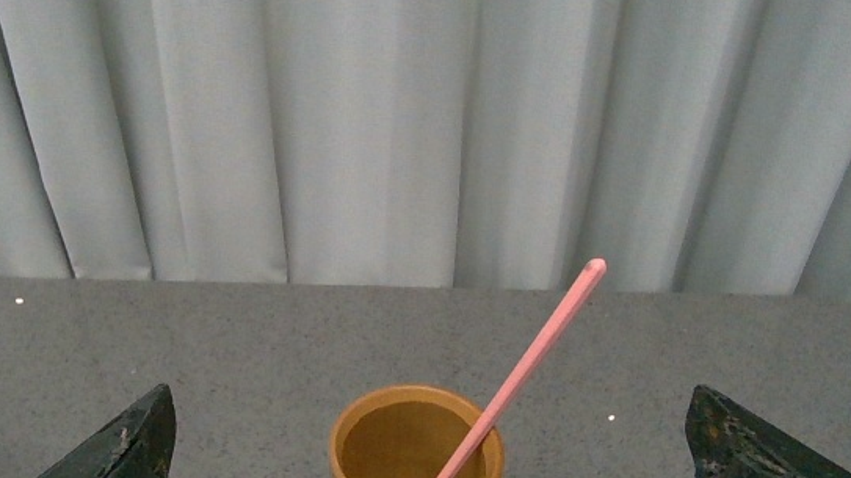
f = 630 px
At what distance from the camera does the chopstick at (x=511, y=386) appear (cm)? No need to be exact. Approximately 28 cm.
Do we move right or left to line up with the chopstick at (x=511, y=386)? Right.
